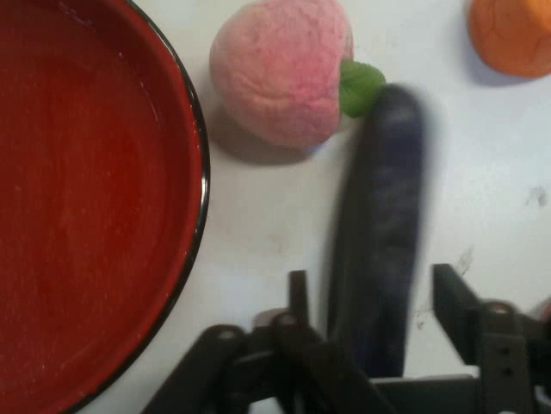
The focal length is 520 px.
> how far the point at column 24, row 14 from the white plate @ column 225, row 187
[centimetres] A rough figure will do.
I can't find the white plate in this picture.
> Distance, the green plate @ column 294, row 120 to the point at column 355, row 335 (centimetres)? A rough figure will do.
I'd need a view that shows the green plate, and this one doesn't.
